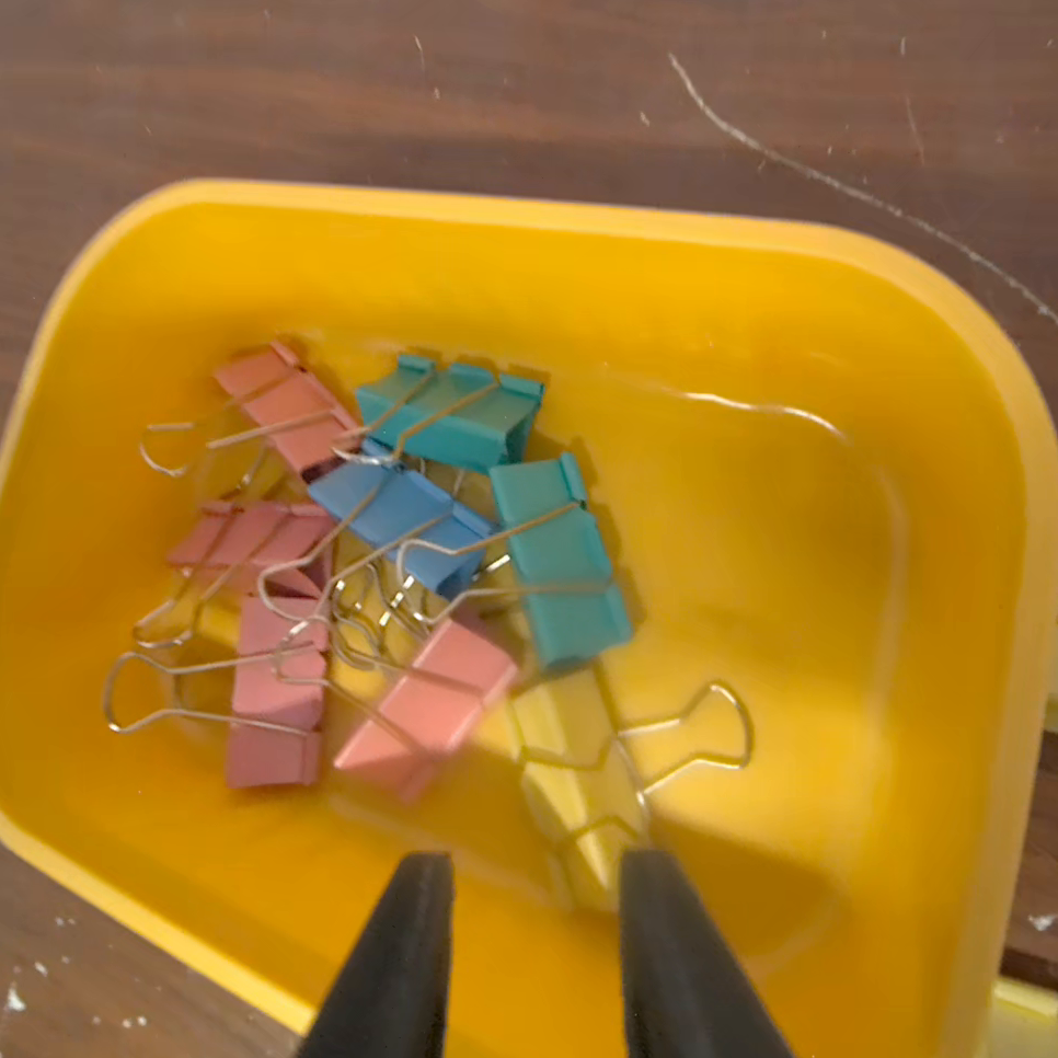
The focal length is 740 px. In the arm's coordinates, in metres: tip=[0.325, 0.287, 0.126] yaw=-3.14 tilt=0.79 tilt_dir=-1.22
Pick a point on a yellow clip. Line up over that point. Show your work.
Yellow clip: pixel (577, 783)
Going straight down, the gripper lands at: (634, 796)
Offset right in the image ≈ -0.015 m
Offset up in the image ≈ 0.003 m
Image right, in the arm's axes = (cos(yaw), sin(yaw)) = (cos(-3.14), sin(-3.14)) = (-1.000, -0.002)
Image up, in the arm's axes = (-sin(yaw), cos(yaw)) = (0.002, -1.000)
Move = offset right × image right + offset up × image up = -0.015 × (-1.000, -0.002) + 0.003 × (0.002, -1.000) = (0.015, -0.003) m
Target = tip + move = (0.325, 0.287) + (0.015, -0.003) = (0.340, 0.284) m
Distance to move = √(0.015² + (-0.003)²) = 0.015 m
Lined up before moving (within 0.02 m)? 0.015 < 0.02, so yes
